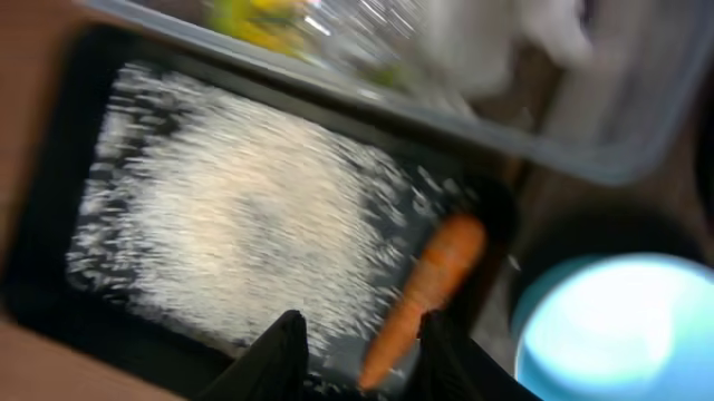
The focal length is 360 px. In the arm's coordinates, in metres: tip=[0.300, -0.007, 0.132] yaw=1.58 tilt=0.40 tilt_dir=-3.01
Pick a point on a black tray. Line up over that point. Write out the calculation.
Black tray: at (40, 283)
Where the gripper would land: (369, 241)
Offset right in the picture ≈ -0.221 m
Offset up in the picture ≈ -0.032 m
Picture right, in the arm's axes = (cos(yaw), sin(yaw)) = (cos(1.58), sin(1.58)) = (-0.009, 1.000)
Picture up, in the arm's axes = (-sin(yaw), cos(yaw)) = (-1.000, -0.009)
Move = offset right · picture right + offset up · picture up = -0.221 · (-0.009, 1.000) + (-0.032) · (-1.000, -0.009) = (0.034, -0.221) m
Goal = tip + move = (0.300, -0.007) + (0.034, -0.221) = (0.334, -0.228) m
Distance to move = √(0.034² + (-0.221)²) = 0.224 m
Lined up already (within 0.02 m)? 0.224 ≥ 0.02, so no
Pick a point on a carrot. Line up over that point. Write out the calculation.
Carrot: at (430, 283)
Where the gripper would land: (369, 241)
Offset right in the picture ≈ 0.035 m
Offset up in the picture ≈ -0.020 m
Picture right, in the arm's axes = (cos(yaw), sin(yaw)) = (cos(1.58), sin(1.58)) = (-0.009, 1.000)
Picture up, in the arm's axes = (-sin(yaw), cos(yaw)) = (-1.000, -0.009)
Move = offset right · picture right + offset up · picture up = 0.035 · (-0.009, 1.000) + (-0.020) · (-1.000, -0.009) = (0.020, 0.035) m
Goal = tip + move = (0.300, -0.007) + (0.020, 0.035) = (0.320, 0.028) m
Distance to move = √(0.020² + 0.035²) = 0.040 m
Lined up already (within 0.02 m)? 0.040 ≥ 0.02, so no
